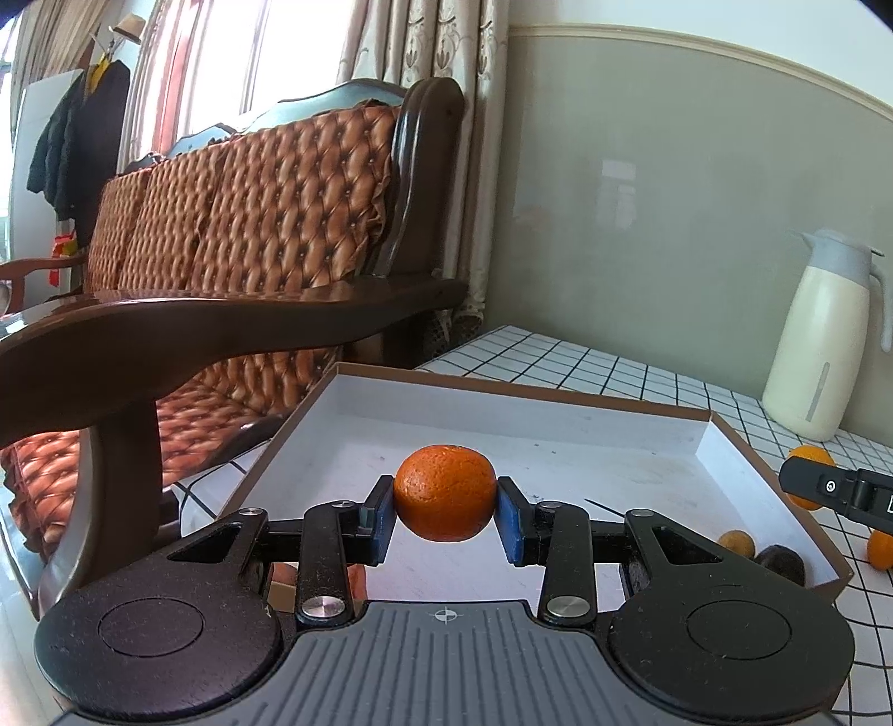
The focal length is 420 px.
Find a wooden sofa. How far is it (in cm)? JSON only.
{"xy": [251, 235], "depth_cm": 65.1}
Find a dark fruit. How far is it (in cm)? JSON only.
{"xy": [782, 564], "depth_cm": 16.3}
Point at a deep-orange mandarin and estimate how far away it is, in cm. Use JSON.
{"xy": [445, 492], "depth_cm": 12.6}
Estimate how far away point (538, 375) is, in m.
0.489
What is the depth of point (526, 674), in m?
0.046
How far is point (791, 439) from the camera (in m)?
0.387
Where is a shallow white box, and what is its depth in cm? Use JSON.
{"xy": [558, 430], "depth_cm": 32.9}
